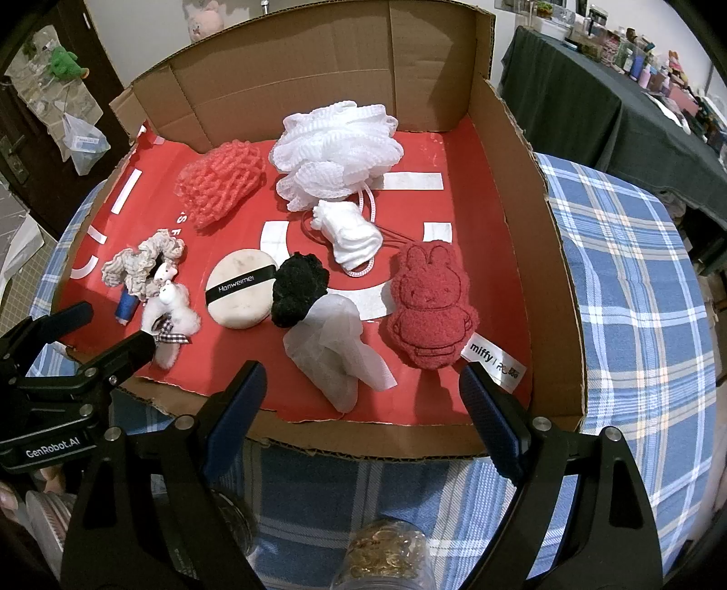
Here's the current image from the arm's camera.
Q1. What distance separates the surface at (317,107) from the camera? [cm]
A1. 22.5 cm.

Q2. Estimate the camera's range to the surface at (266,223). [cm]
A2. 20.4 cm.

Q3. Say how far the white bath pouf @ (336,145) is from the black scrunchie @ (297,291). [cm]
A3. 9.1 cm.

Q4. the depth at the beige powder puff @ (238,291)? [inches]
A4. 6.5 in.

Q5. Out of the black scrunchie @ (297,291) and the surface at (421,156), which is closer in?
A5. The black scrunchie @ (297,291).

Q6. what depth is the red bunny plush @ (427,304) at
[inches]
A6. 5.2 in.

